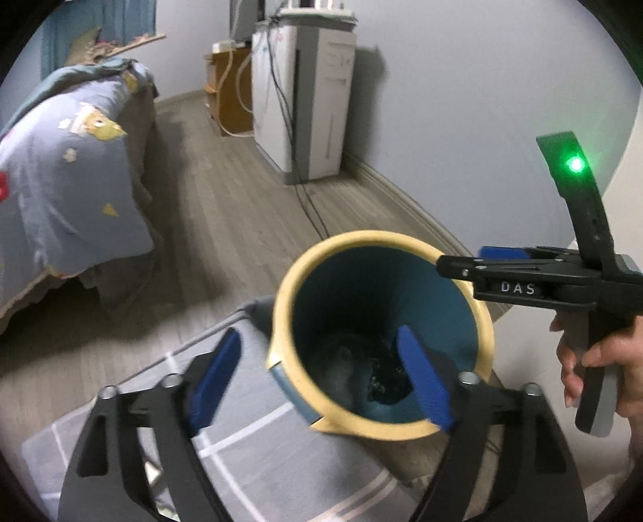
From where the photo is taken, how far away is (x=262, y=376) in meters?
0.229

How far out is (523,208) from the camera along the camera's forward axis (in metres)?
0.415

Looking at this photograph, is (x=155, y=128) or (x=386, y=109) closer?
(x=386, y=109)

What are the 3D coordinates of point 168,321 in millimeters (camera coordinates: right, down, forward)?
(-358, 132, 488)

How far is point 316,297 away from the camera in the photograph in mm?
338

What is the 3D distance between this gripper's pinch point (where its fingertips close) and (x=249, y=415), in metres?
0.151

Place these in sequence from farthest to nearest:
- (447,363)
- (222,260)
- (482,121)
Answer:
(222,260) > (482,121) > (447,363)

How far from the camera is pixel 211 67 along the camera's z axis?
0.937 metres

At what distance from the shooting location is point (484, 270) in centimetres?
13.3

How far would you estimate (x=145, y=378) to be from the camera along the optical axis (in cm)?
20.5

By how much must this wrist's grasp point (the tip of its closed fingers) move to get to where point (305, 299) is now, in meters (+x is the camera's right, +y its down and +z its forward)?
(-0.021, 0.008, 0.174)

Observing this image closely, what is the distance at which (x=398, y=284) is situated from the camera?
0.380 meters

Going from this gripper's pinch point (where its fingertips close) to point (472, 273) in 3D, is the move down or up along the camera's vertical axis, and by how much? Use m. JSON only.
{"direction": "up", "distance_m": 0.029}

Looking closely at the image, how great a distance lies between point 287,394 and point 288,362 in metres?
0.032

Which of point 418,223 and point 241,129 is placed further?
point 241,129

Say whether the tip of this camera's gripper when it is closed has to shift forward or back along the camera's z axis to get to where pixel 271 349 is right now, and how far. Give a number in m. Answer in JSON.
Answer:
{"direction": "forward", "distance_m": 0.094}

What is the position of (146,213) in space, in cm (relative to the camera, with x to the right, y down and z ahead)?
(-63.4, -18.7, 71.8)

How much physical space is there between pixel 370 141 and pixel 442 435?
0.893m

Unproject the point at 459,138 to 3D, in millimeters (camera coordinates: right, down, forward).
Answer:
(347, -319, 495)

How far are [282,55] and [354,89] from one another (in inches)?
12.33

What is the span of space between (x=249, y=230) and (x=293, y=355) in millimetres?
547

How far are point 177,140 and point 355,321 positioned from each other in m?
1.432

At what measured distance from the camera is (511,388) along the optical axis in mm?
403

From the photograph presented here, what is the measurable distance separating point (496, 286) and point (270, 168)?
0.956 metres

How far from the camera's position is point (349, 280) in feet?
1.202

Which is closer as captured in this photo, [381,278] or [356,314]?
[381,278]

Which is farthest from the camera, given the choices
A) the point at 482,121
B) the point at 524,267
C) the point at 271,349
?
the point at 482,121
